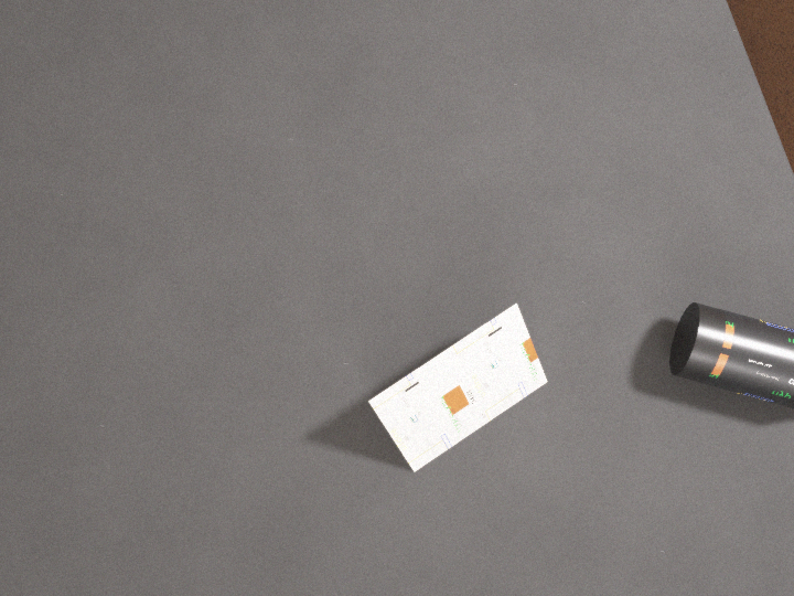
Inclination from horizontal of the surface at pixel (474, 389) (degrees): 50°
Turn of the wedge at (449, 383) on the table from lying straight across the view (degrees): 33°
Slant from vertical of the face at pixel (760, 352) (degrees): 86°
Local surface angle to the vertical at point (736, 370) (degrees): 51°
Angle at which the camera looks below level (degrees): 78°
